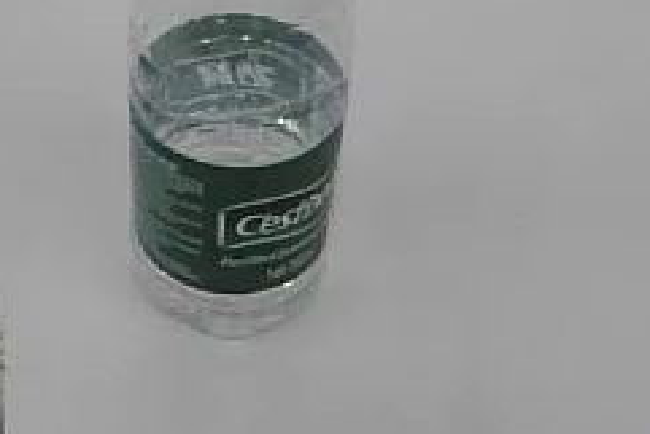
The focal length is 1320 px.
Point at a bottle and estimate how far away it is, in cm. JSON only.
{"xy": [244, 17], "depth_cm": 32.0}
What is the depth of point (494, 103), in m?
0.476
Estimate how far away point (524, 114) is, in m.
0.474
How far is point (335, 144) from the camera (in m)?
0.356
